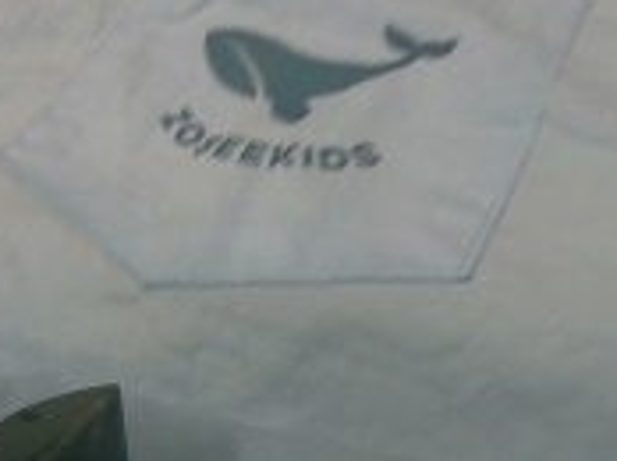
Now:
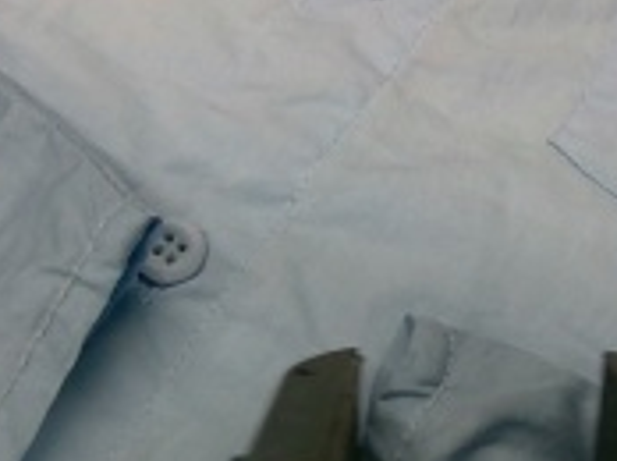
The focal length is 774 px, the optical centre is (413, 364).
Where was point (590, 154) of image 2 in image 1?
[28, 160]
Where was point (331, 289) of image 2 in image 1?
out of view
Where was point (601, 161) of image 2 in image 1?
[37, 166]
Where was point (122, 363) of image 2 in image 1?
out of view
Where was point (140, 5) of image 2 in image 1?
out of view
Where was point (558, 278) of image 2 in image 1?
out of view
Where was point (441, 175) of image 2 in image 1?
out of view
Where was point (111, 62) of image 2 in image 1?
out of view
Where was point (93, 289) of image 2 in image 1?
out of view
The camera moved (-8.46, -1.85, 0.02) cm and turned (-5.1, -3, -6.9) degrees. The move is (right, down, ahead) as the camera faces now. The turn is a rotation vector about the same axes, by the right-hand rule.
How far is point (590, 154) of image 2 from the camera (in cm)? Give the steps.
In image 1: (28, 160)
Lens distortion: small
With the camera's turn undone = (28, 160) rotated by (5.1, 3, 6.9) degrees = (98, 47)
Shift in x = 98 - 590 = -492 px
Pixels from centre = 98 - 413 = -315 px
Depth = (focal length * move right - pixels from centre * move ahead) / shift = (774 * (-8.46) - (-315) * 0.02) / (-492) = (-6548.04 - (-6.3)) / (-492) = -6541.74 / (-492) = 13.3 cm
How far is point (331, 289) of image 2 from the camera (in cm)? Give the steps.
In image 1: out of view, so can't triangulate
Depth ~ 12.1 cm
